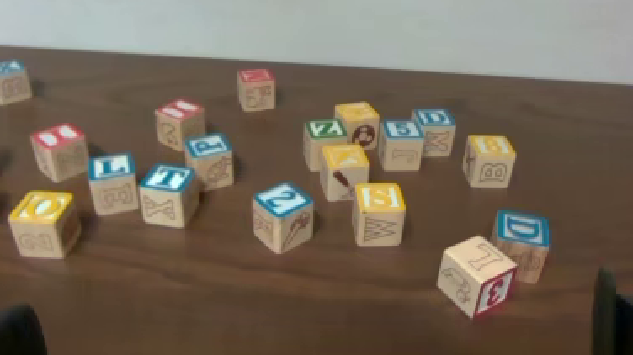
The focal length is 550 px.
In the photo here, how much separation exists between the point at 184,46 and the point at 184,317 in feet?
1.269

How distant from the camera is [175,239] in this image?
0.363 metres

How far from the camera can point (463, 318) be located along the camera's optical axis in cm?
31.6

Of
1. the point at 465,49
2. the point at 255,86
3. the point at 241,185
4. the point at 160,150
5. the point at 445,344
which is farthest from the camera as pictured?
the point at 465,49

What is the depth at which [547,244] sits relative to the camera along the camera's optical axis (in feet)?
1.067

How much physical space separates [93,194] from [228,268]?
0.355ft

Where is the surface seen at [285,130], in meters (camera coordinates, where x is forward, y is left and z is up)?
(0.487, 0.028, 0.043)

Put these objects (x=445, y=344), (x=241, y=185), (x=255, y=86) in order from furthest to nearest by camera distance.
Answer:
(x=255, y=86), (x=241, y=185), (x=445, y=344)

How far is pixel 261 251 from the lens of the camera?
357mm

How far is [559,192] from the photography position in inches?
16.70

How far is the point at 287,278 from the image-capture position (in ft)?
1.108

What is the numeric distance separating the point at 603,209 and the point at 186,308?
30.7 cm

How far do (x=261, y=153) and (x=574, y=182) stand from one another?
253 mm

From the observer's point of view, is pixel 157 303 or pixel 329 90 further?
pixel 329 90

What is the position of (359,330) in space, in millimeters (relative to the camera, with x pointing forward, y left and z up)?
(307, -24, -85)

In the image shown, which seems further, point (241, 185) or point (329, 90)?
point (329, 90)

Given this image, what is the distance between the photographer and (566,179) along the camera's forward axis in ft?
1.444

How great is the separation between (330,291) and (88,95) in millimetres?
343

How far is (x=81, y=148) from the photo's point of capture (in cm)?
41.3

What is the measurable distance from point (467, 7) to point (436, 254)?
1.048 feet

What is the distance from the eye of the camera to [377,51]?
60.1 centimetres

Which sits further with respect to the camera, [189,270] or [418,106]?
[418,106]

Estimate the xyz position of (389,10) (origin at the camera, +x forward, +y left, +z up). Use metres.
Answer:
(0.575, -0.078, 0.178)
